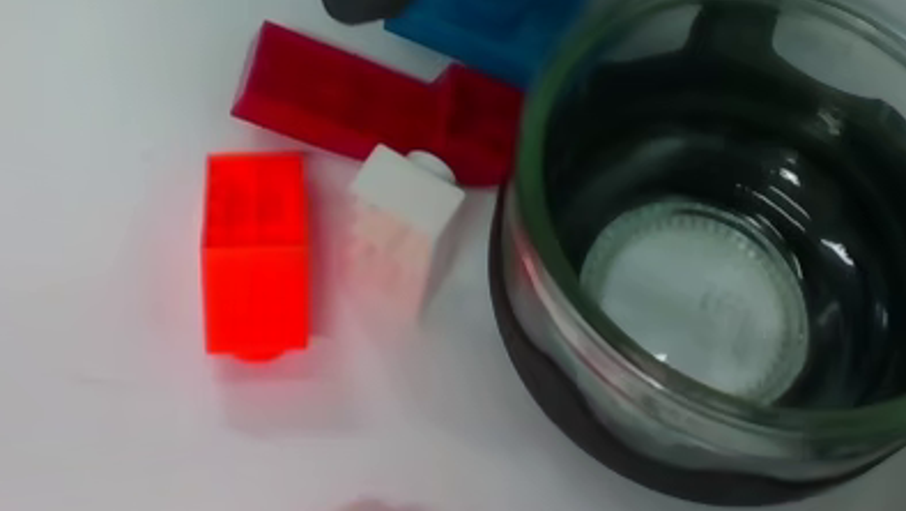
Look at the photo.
### Starting from the centre of the picture, which direction leads away from the red block at pixel (254, 252), right or left?
right

### Is the red block at pixel (254, 252) less or more of a hazard to an arm working on the right side of the view than to one on the left?
less

